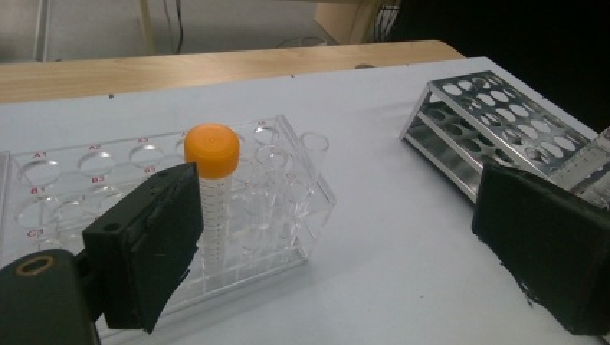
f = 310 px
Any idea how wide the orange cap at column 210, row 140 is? around 2.0 cm
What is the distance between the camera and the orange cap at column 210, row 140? around 11.9 cm
